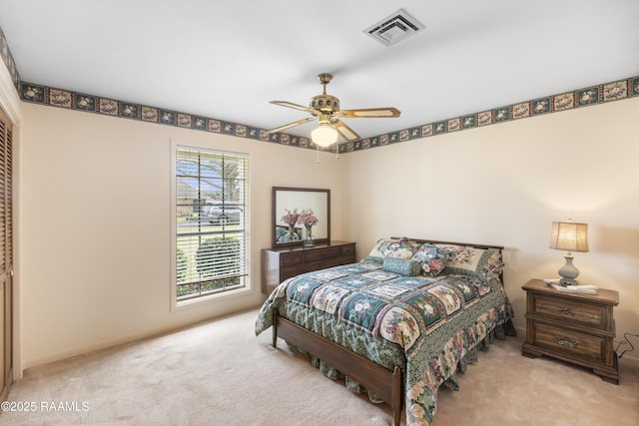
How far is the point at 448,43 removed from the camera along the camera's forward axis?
2055 millimetres

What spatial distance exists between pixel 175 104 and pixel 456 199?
367 centimetres

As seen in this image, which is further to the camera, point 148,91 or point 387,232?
point 387,232

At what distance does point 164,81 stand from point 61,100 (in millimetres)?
1083

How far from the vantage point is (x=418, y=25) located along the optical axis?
6.09 ft

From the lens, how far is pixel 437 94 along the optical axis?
3.01m

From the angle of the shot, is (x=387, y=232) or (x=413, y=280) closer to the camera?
(x=413, y=280)

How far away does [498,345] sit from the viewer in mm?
3055

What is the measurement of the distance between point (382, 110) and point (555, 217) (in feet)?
7.74

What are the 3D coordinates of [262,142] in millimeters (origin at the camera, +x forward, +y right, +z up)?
(4273, -851, 1051)

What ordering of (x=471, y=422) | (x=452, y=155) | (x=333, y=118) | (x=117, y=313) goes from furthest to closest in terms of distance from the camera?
1. (x=452, y=155)
2. (x=117, y=313)
3. (x=333, y=118)
4. (x=471, y=422)

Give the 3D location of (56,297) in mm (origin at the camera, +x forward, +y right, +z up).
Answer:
(2791, -2548, -822)

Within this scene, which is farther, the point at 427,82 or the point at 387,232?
the point at 387,232

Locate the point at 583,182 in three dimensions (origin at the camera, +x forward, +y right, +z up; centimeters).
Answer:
(291, 267, 31)

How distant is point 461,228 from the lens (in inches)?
149

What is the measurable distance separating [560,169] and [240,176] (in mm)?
3847

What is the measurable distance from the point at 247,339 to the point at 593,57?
13.3ft

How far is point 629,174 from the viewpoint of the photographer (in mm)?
2680

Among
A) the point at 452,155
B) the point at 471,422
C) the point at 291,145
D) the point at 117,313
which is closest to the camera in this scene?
the point at 471,422

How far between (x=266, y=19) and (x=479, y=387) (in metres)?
3.11

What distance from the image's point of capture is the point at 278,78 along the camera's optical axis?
2.60 m

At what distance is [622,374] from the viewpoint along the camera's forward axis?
2.51 meters

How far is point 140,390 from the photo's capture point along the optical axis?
230cm
